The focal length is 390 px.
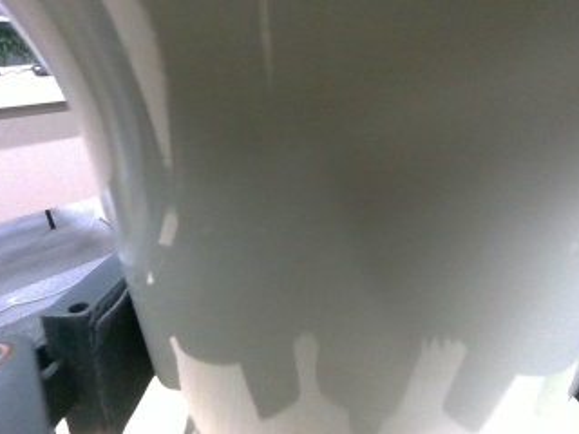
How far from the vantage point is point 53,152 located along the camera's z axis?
139.5cm

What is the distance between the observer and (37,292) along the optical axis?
1.63m

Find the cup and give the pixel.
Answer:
(382, 181)

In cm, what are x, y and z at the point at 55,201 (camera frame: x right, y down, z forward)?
(-83.5, -5.5, 145.2)

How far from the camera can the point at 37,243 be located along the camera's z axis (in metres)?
1.96

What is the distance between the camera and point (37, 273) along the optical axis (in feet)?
5.67

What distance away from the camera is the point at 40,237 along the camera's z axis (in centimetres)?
200.1

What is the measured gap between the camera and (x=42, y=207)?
1.42 metres

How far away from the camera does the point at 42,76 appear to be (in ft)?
4.75

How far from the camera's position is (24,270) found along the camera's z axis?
5.764ft
